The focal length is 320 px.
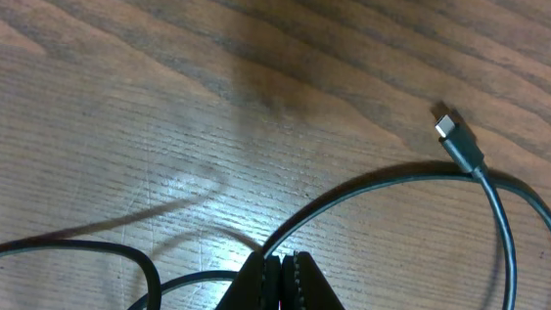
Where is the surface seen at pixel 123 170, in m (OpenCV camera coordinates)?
(-0.070, 0.007, 0.147)

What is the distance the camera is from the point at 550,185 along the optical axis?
0.507ft

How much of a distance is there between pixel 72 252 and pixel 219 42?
125mm

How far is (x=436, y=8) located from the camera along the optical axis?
13.3 cm

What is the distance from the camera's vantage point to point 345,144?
0.481 ft

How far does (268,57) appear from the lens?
136mm

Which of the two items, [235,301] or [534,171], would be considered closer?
[235,301]

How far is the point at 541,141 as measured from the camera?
149mm

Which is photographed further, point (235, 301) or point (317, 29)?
point (317, 29)

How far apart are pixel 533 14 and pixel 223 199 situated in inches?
6.29

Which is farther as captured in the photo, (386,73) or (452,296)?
(452,296)

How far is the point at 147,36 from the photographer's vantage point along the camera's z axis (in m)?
0.133

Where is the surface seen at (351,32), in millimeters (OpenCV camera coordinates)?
(32, -52, 134)

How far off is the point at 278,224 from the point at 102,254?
8.9cm

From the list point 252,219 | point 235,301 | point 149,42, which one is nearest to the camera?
point 235,301

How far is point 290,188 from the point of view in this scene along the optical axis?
0.497 feet

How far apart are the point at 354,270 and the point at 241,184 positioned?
0.246 feet

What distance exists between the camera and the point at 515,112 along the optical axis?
0.475ft

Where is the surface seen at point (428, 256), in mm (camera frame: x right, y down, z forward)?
(80, 53, 163)

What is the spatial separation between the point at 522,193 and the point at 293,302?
14.4 cm

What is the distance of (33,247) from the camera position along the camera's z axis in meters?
0.156

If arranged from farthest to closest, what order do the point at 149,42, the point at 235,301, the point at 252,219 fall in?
the point at 252,219 → the point at 149,42 → the point at 235,301

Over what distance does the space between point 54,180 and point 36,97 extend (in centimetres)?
3.8
